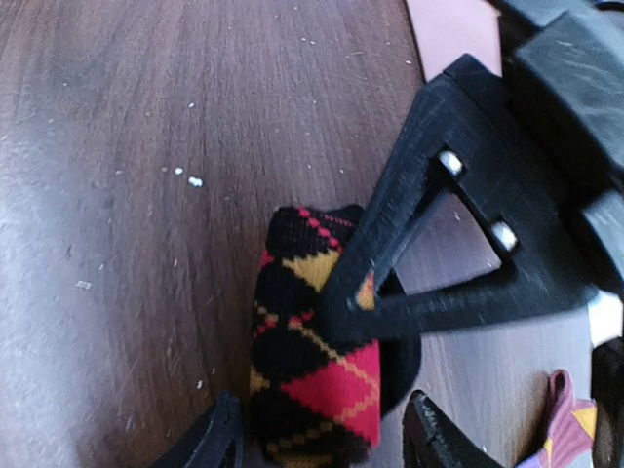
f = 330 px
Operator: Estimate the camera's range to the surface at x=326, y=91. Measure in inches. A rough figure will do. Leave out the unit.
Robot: 6
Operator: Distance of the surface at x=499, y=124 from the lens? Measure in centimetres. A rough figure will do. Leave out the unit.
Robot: 6
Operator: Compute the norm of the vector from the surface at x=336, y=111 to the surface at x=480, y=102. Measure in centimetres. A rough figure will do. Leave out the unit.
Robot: 10
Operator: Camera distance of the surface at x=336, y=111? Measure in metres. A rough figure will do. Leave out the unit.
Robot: 0.16
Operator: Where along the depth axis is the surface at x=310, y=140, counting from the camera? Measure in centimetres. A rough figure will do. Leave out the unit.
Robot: 14
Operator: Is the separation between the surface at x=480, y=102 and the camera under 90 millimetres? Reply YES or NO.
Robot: YES.
